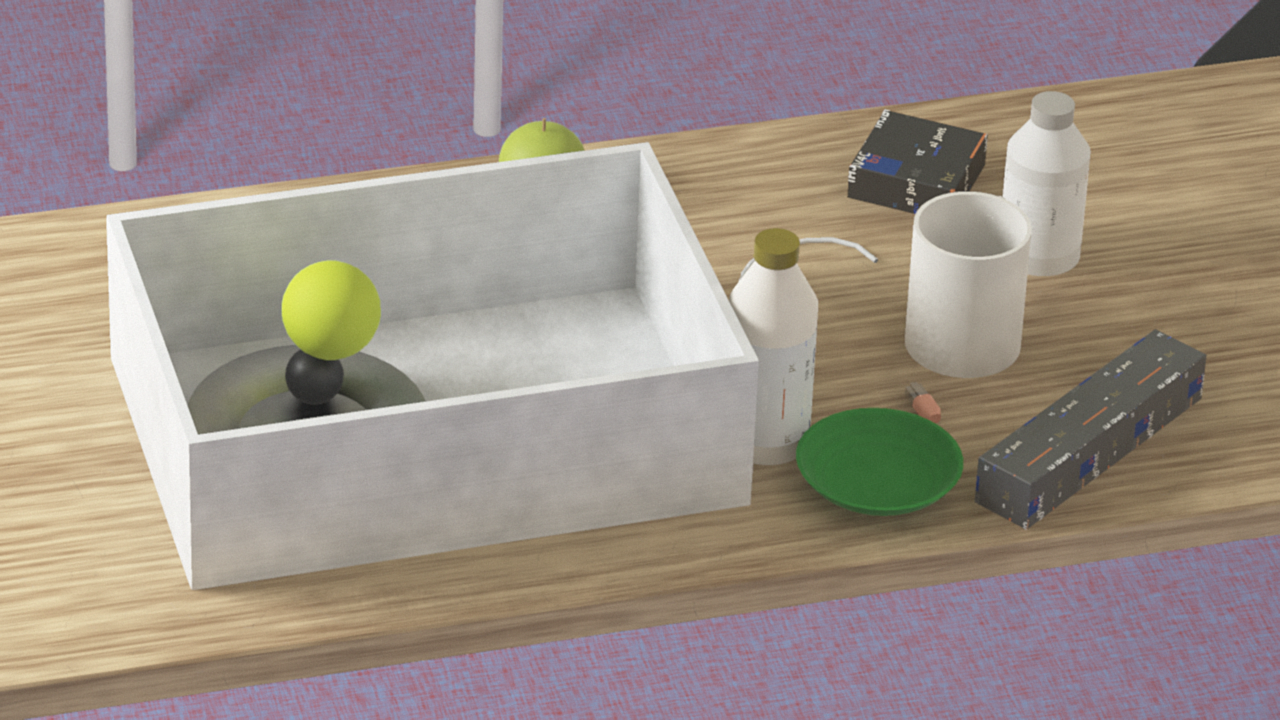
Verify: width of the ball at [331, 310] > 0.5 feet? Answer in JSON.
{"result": false}
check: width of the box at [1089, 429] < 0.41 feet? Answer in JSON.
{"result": true}
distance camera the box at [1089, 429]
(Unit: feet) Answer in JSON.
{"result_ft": 11.8}
